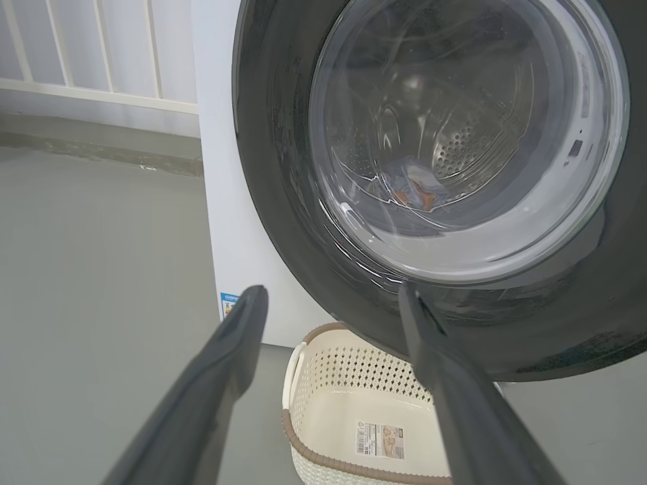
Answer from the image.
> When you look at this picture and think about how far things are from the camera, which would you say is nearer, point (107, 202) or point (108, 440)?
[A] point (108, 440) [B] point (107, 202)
[A] point (108, 440)
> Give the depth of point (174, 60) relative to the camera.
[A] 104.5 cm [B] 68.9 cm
[A] 104.5 cm
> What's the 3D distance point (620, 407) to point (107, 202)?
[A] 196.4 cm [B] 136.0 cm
[B] 136.0 cm
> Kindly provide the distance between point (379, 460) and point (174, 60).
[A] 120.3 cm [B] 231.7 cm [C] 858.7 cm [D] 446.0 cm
[A] 120.3 cm
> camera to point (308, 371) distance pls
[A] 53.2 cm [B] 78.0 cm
[A] 53.2 cm
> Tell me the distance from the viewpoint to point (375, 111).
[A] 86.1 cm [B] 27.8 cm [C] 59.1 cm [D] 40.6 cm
[D] 40.6 cm
